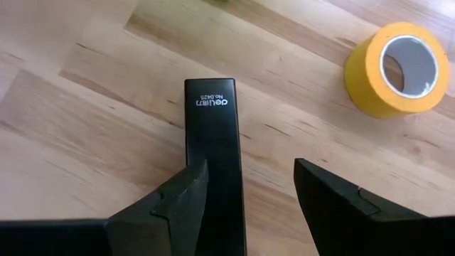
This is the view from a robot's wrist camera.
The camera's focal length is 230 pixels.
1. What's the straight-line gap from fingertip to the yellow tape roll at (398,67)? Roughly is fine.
15 centimetres
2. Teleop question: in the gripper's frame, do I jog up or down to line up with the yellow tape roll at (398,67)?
Up
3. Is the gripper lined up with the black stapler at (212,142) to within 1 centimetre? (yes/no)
No
